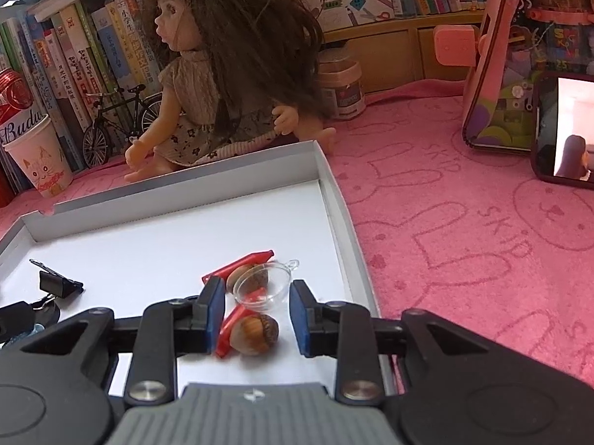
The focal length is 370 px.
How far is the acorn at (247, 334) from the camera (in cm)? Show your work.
Physical span ≈ 2.3 cm
Endpoints: (230, 334), (278, 334)
Apparent span = 278 − 230 = 48 px
Distance = focal length × physical span / apparent span = 370 × 2.3 / 48 = 17.7 cm
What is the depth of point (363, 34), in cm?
38.2
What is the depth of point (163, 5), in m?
0.317
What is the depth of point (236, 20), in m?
0.283
